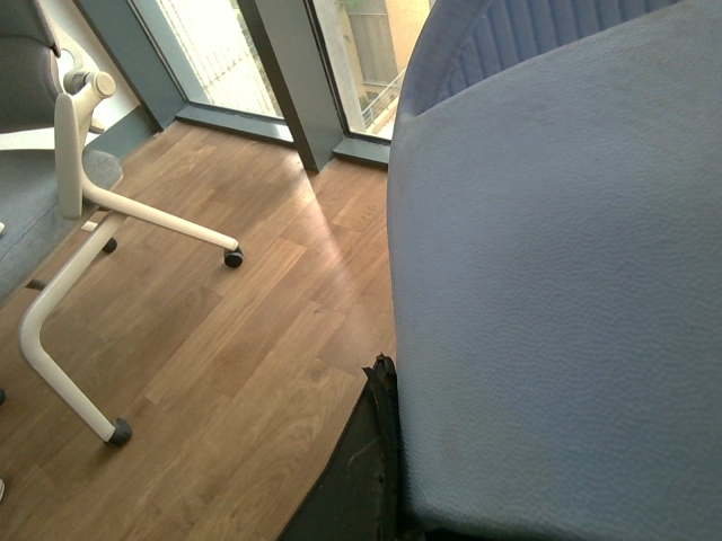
Based on this photo, what's the distance between the pale blue slipper near [553, 293] and the point at [503, 504]?
1) 3.0 cm 2) 0.9 cm 3) 1.6 cm 4) 0.5 cm
1
Based on this photo, what's the distance between the point at [241, 317] and the point at [415, 486]?
1) 101.7 cm 2) 55.2 cm 3) 345.5 cm 4) 187.4 cm
1
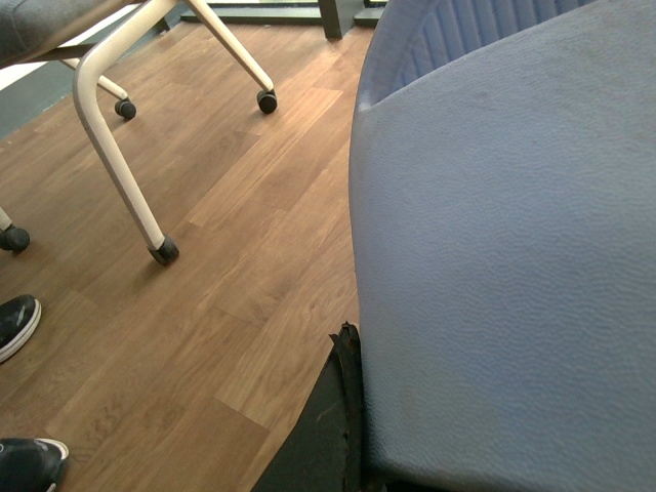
Based on this photo, what's the distance between the wood floor near [237, 257] and the point at [72, 200]?
1) 24.5 cm 2) 259.2 cm 3) 53.8 cm 4) 118.1 cm
3
Based on this photo, what's the distance between the point at [625, 295] and the point at [314, 99]?
1) 31.0 cm 2) 110.6 cm 3) 16.4 cm 4) 58.6 cm
2
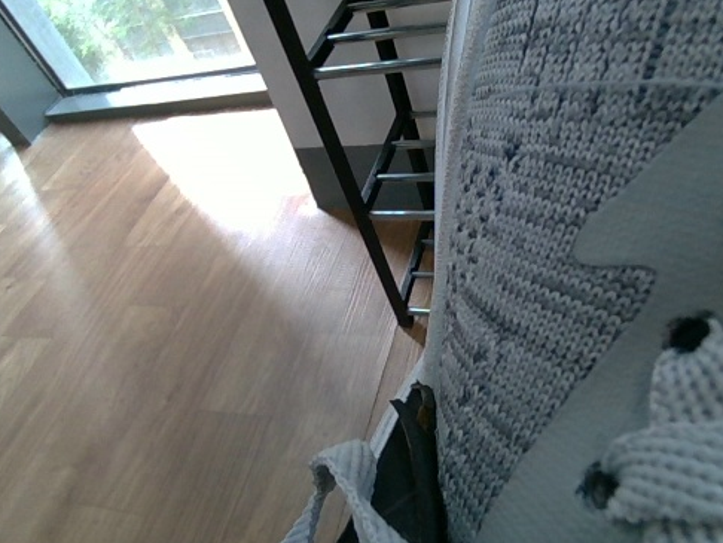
Based on this photo, what's the distance between the point at [36, 525] and the point at [88, 394]?
1) 18.3 cm 2) 9.3 cm
1
Based on this photo, what's the distance between the point at [293, 325] and the point at [338, 411]?
1) 11.6 cm 2) 16.9 cm
2
